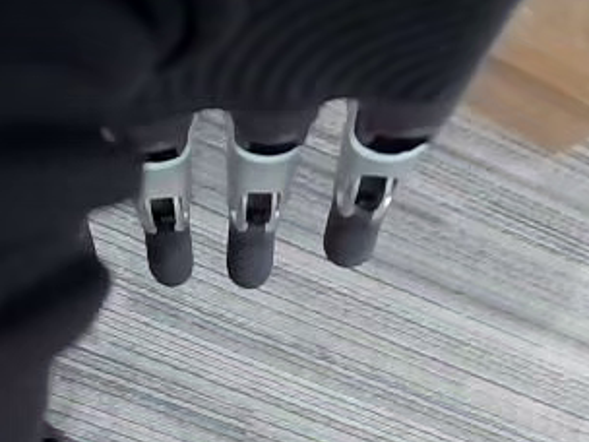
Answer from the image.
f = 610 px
### Which sits further from the lens, pixel (374, 223) or pixel (150, 359)?
pixel (150, 359)

### Can you estimate how far pixel (229, 431) is from pixel (278, 66)?
56.3 cm

### From this vantage point, how far off is pixel (4, 258)?
6.6 cm

### How far do you reckon pixel (374, 223) is from pixel (4, 258)?
13.2 cm

### Pixel (229, 431) is how far from the camera?
60.0 cm

### What's the depth to pixel (278, 66)?
9.2 cm

### Say whether pixel (279, 313) sits closer to the lens than pixel (18, 404) does.
no

### How far would I have to move to get from pixel (18, 404) to pixel (279, 313) in a straight line?
59.8 cm

